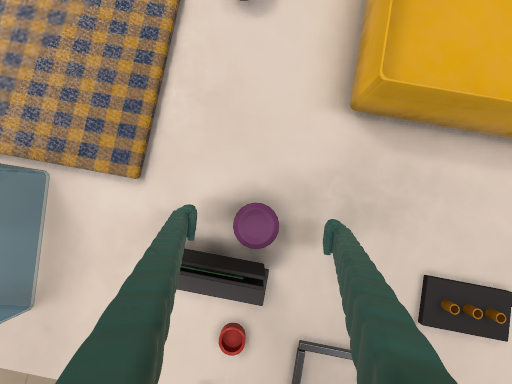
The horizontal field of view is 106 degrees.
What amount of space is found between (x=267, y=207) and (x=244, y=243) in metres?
0.063

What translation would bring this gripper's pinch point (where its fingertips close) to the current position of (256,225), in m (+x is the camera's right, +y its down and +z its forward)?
(-0.005, -0.004, -0.012)

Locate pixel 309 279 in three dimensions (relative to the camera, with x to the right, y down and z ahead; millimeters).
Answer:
(92, 150, 331)

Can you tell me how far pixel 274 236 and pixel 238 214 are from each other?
0.062 m

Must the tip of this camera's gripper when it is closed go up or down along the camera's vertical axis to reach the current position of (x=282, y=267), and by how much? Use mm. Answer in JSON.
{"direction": "down", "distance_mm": 76}

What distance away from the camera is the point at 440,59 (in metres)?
0.351

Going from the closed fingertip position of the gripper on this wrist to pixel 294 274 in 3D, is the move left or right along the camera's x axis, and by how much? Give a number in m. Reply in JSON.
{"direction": "right", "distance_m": 0.060}

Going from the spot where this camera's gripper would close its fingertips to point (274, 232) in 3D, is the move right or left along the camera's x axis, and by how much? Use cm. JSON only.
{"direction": "right", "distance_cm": 2.1}

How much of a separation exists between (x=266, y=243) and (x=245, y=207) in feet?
0.201

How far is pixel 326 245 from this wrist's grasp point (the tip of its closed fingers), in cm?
9.9

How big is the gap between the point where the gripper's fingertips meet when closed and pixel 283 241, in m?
0.064

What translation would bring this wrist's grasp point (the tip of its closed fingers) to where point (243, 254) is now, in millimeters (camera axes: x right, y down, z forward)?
(-28, 55, 36)

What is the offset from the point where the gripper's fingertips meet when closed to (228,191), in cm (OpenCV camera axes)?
(-5.5, -5.4, 4.3)

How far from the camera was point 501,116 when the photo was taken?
28.8 cm

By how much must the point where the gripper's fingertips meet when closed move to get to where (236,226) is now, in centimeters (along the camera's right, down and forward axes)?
(-3.5, -0.3, -1.3)

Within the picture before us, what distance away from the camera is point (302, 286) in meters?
0.330

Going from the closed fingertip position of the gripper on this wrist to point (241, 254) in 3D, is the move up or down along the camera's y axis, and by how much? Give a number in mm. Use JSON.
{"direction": "down", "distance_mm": 55}

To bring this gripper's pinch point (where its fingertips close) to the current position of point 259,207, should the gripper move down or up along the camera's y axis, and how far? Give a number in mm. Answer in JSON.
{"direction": "up", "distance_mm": 31}

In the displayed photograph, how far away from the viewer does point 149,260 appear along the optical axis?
0.377 ft

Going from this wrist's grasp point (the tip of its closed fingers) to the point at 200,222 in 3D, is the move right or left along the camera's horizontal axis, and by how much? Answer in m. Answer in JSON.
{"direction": "left", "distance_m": 0.103}
